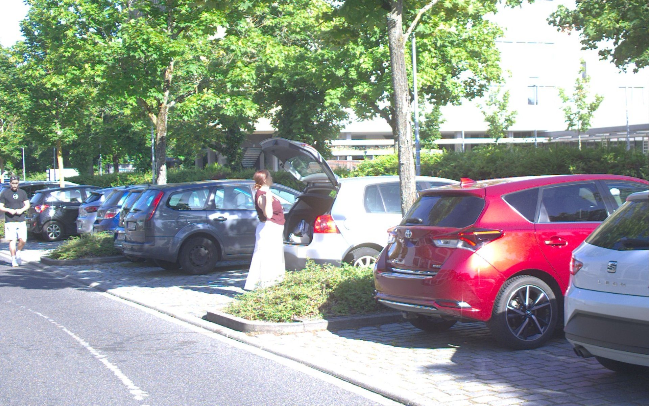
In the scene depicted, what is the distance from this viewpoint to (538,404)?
798cm

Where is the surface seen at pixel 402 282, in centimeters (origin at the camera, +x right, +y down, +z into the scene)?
(72, 75, 1042)

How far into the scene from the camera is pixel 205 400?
8.55m

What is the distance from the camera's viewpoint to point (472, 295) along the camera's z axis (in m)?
9.63

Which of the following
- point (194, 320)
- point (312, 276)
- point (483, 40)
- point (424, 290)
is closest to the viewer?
point (424, 290)

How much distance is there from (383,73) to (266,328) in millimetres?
22543

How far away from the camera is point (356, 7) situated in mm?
12771

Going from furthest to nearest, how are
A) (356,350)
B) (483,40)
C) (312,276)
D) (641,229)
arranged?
(483,40)
(312,276)
(356,350)
(641,229)

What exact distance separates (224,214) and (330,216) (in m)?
4.79

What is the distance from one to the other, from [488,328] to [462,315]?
314 mm

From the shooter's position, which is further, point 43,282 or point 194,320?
point 43,282

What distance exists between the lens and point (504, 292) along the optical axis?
9645 millimetres

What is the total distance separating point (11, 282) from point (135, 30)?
5635 mm

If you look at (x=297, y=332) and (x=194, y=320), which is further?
(x=194, y=320)

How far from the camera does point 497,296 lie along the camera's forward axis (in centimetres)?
964

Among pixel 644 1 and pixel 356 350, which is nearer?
pixel 356 350

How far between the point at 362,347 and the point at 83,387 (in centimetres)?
290

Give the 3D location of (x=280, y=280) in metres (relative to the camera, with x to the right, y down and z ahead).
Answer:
(-0.45, 0.88, 12.50)

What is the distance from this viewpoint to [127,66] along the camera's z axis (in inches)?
920

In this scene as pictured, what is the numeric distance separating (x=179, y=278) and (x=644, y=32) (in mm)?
8550

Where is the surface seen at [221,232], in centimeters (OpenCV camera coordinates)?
(-163, 54, 1872)

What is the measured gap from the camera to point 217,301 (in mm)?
15161

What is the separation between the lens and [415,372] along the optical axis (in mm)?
9365
